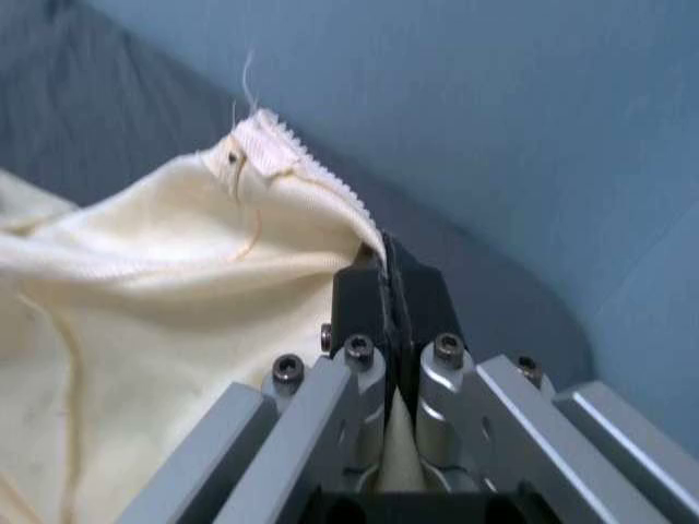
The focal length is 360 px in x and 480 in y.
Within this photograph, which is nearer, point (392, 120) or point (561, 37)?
point (561, 37)

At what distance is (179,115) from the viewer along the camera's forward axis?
52.6 centimetres

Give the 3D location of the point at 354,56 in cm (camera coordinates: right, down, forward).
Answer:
(0.8, -18.4, 42.0)

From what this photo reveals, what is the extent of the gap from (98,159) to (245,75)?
0.21 meters

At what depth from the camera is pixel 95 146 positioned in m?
0.47

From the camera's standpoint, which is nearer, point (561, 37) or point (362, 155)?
point (561, 37)

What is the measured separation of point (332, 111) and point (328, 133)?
0.03 meters

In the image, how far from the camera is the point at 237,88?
52.9cm

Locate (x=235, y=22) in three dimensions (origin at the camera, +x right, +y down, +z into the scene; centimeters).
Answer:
(-15.1, -24.3, 47.5)

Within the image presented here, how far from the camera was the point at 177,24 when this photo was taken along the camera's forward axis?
522 millimetres

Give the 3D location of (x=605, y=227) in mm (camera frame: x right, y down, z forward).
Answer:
(272, -29, 372)

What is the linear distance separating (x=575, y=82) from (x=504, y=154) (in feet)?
0.27

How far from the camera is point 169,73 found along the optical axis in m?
0.57

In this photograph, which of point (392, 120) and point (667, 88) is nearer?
point (667, 88)

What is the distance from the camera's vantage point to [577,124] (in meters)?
0.34

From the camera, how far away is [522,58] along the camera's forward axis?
1.113 feet

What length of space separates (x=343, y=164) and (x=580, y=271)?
31.0 centimetres

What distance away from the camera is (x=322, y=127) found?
491mm

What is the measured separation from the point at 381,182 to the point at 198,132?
0.890 ft

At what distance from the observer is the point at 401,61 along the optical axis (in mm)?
396

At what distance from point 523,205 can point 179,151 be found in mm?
446
